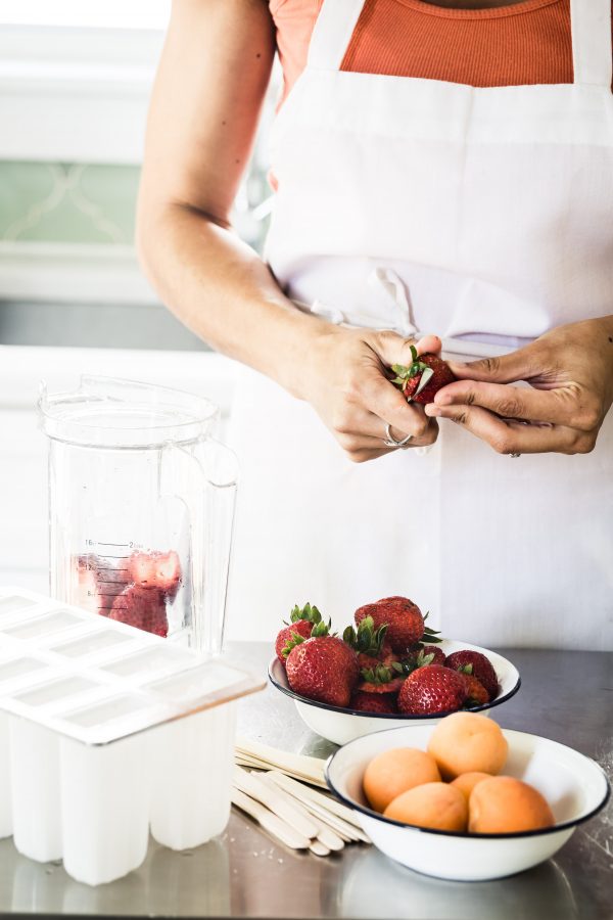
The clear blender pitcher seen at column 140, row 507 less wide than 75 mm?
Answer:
nope
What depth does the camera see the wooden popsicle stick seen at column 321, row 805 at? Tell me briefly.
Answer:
1127 mm or so.
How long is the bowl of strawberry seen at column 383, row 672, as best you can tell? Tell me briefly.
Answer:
close to 166 mm
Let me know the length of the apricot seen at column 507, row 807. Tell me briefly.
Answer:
Estimated 47 mm.
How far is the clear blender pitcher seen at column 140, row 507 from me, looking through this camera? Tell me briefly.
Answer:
Around 1280 mm.
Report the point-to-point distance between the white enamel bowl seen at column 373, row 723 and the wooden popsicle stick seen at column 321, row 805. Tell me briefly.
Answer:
It's about 70 mm.
